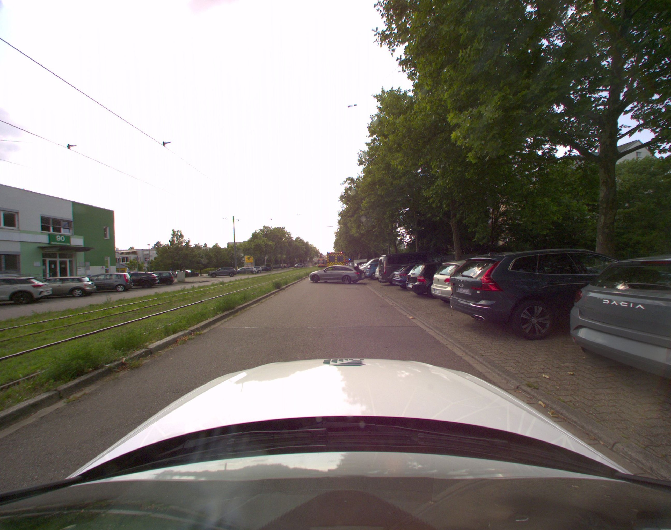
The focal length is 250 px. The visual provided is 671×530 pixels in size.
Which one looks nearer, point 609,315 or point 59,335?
point 609,315

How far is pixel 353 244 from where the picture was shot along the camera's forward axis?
61093mm

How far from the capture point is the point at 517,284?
15.4ft

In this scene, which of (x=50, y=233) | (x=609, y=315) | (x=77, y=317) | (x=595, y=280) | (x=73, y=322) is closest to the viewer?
(x=609, y=315)

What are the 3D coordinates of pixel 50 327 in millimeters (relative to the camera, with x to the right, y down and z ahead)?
(-7907, 1717, 6840)

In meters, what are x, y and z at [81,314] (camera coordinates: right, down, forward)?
(-8.78, 1.69, 8.52)

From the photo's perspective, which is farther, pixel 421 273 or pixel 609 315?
pixel 421 273

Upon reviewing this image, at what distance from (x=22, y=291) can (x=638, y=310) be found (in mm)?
24126

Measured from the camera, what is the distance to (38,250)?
24.6 metres

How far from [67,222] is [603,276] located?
41.7 metres

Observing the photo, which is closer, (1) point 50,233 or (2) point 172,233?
(1) point 50,233

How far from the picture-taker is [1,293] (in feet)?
45.3

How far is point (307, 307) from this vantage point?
899 cm

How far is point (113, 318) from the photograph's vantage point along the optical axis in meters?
7.78

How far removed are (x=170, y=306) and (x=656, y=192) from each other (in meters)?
39.0

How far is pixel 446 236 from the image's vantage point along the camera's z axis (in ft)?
95.1

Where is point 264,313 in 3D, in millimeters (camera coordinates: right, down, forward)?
(-2363, 1537, 7876)

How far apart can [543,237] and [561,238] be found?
3.06m

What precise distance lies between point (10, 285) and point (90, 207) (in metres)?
21.3

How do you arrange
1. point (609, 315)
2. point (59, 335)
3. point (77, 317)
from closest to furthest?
point (609, 315)
point (59, 335)
point (77, 317)

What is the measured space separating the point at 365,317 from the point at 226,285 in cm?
1605

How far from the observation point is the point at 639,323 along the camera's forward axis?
2630 mm

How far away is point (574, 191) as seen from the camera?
13481 mm
